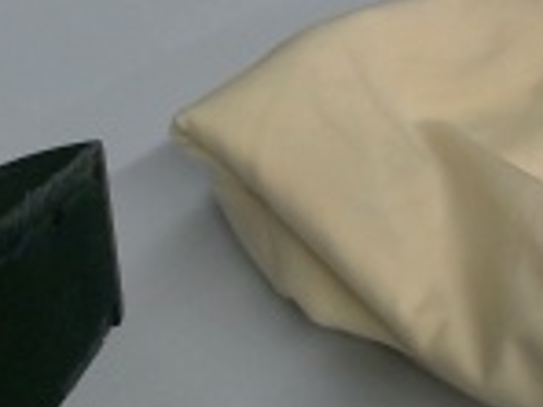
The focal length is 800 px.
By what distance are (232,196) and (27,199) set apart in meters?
0.180

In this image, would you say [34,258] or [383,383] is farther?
[383,383]

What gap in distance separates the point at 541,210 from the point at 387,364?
0.238 feet

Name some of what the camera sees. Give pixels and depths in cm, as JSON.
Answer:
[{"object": "garment", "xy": [519, 229], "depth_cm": 21.8}]

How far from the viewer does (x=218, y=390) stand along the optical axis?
252mm

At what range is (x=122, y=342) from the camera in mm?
261

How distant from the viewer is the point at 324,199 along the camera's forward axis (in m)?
0.237

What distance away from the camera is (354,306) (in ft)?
0.772

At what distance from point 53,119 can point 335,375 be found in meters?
0.141

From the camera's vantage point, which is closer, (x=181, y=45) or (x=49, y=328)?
(x=49, y=328)

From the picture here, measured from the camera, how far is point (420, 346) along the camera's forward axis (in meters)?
0.216

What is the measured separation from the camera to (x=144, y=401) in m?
0.251

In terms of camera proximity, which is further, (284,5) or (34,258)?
(284,5)

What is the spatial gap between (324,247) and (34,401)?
15.7 cm

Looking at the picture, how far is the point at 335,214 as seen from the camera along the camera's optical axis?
0.770ft

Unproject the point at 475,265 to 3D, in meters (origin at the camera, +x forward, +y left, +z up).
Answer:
(0.225, -0.058, -0.018)

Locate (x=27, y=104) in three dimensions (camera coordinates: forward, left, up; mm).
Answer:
(313, 87, 37)

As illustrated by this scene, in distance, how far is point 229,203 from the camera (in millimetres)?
262
